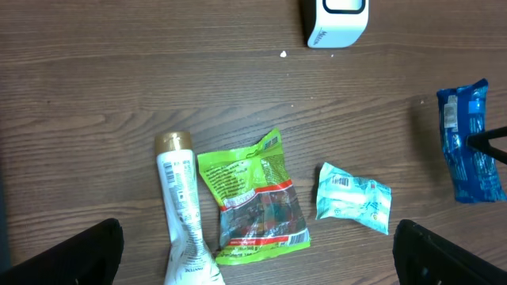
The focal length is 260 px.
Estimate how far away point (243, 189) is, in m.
0.333
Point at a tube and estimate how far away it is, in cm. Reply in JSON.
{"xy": [192, 267], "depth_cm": 30.0}
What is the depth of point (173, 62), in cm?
39.0
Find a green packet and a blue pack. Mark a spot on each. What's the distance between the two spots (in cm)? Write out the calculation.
Green packet: at (264, 233), depth: about 34.4 cm
Blue pack: at (462, 101), depth: about 35.6 cm
Difference in the image plane: about 32.9 cm
Depth difference = 35.6 - 34.4 = 1.2 cm
Total distance = sqrt(difference in the image plane^2 + depth difference^2) = sqrt(32.9^2 + 1.2^2) = 32.9 cm
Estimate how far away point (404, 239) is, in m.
0.083
